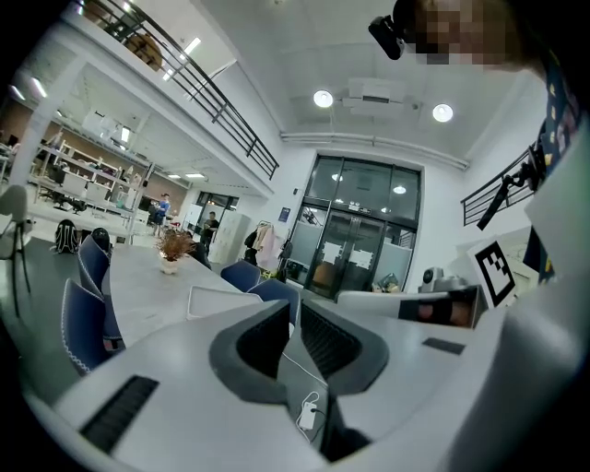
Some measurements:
distance camera to point <271, 185>:
14.0 feet.
3D distance between point <173, 163> and point <361, 267>:
22.2 feet.
farthest of point <191, 282> and point <391, 264>:
Point <391, 264>.
